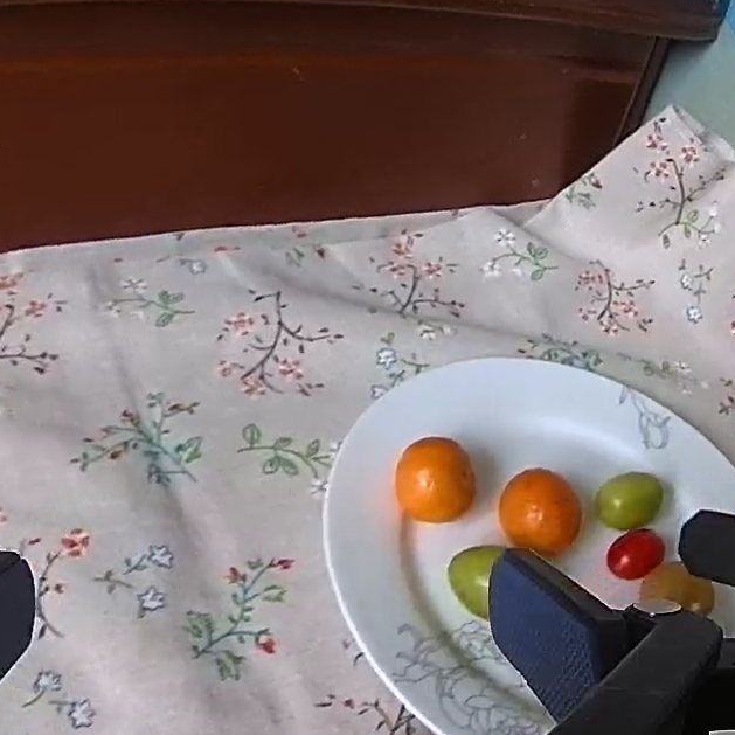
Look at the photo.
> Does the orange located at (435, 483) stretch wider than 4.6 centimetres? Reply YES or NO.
NO
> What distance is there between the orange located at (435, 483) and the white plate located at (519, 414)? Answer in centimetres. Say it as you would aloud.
eight centimetres
